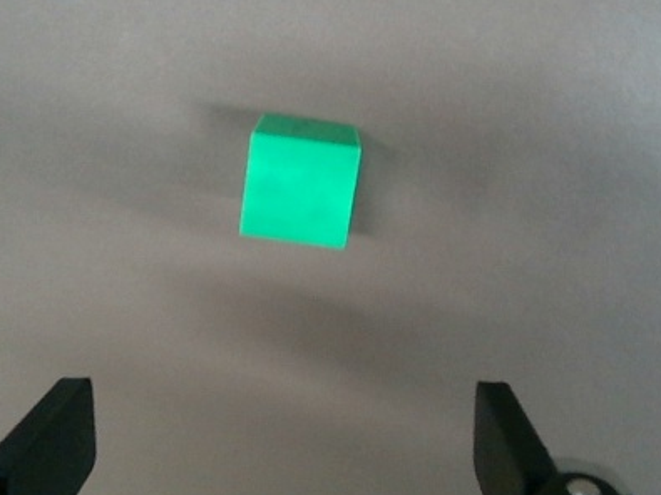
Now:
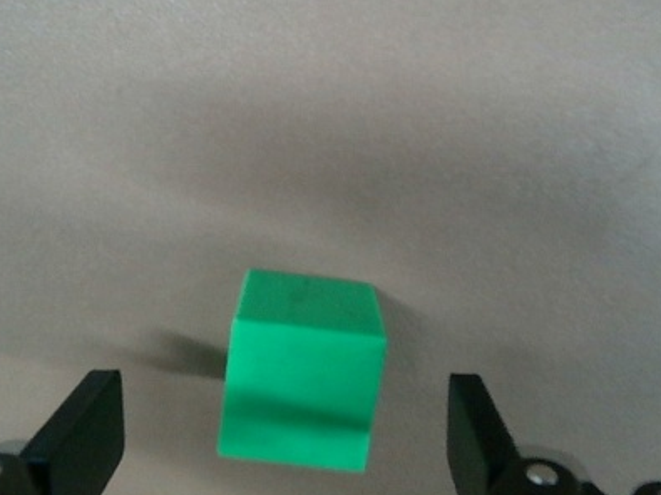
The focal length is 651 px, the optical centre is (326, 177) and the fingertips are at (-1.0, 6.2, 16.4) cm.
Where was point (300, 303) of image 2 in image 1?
[299, 130]
